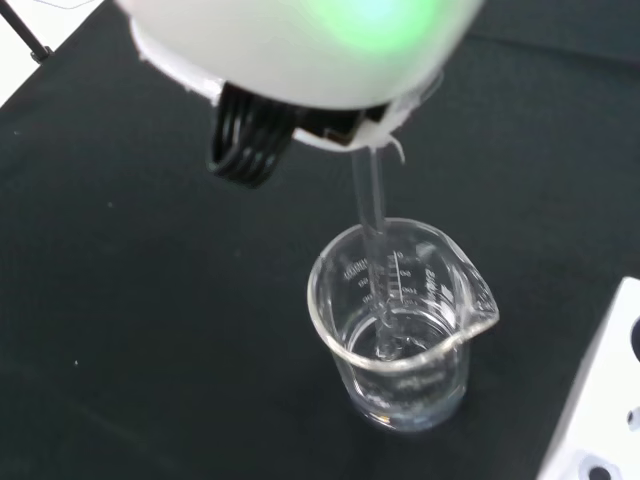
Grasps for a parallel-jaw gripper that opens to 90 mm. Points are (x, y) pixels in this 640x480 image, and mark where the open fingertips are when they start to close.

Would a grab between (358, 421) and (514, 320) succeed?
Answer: Yes

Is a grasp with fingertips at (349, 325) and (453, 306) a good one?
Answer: No

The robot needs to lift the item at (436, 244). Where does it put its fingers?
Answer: [[300, 332], [505, 299]]

